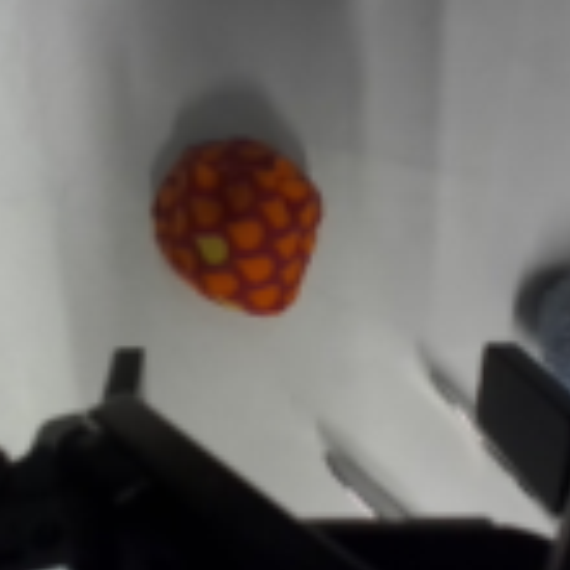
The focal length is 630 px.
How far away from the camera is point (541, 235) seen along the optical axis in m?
0.290

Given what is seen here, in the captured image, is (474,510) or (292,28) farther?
(474,510)

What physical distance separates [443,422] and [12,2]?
0.265 metres

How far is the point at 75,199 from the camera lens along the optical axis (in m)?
0.258

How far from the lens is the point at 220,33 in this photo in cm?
24.7

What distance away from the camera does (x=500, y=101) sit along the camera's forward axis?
0.270 metres

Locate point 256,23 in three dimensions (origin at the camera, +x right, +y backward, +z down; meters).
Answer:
(-0.012, -0.248, -0.104)

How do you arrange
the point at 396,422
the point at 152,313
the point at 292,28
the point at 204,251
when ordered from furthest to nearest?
1. the point at 396,422
2. the point at 152,313
3. the point at 292,28
4. the point at 204,251

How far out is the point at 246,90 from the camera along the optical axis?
25.5 cm

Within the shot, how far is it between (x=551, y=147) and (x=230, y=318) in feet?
0.500

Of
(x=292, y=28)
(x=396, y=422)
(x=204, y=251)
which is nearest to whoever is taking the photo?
(x=204, y=251)

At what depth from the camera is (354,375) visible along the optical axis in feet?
0.984

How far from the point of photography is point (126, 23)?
24.0 centimetres

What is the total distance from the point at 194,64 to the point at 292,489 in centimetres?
20.5

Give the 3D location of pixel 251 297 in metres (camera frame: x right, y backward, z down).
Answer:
(-0.013, -0.233, 0.005)

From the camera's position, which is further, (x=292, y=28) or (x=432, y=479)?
(x=432, y=479)

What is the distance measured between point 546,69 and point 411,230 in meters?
0.081

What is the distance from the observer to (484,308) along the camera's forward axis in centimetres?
29.7

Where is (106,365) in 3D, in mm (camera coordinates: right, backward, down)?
(-83, -283, 38)

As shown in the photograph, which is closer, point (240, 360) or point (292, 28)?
point (292, 28)

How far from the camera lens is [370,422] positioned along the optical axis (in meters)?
0.308

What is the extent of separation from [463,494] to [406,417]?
53 millimetres

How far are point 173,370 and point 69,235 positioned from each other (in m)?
0.078
